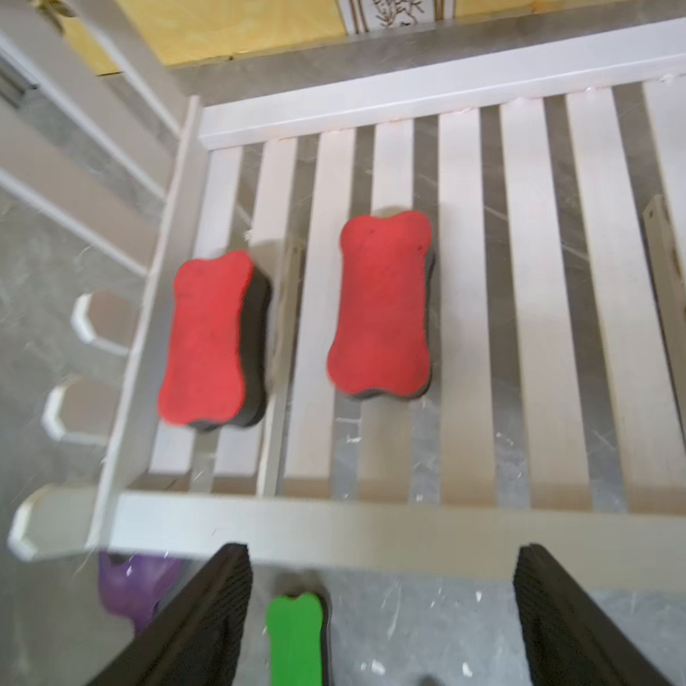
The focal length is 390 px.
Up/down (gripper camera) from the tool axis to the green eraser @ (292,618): down
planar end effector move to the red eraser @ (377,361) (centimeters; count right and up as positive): (0.0, 2.0)
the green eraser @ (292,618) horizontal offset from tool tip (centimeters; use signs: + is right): -5.4
